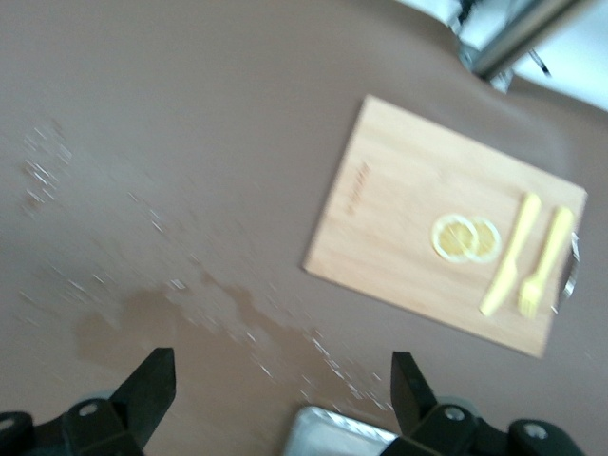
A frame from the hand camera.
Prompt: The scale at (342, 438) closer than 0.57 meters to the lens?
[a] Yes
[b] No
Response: [a] Yes

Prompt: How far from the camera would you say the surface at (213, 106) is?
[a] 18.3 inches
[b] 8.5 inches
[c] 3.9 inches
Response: [a] 18.3 inches

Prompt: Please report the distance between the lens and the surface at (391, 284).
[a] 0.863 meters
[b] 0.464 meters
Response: [b] 0.464 meters

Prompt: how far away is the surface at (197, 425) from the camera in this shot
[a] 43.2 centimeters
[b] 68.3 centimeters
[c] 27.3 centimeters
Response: [a] 43.2 centimeters

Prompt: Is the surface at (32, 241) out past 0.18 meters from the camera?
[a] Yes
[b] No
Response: [a] Yes

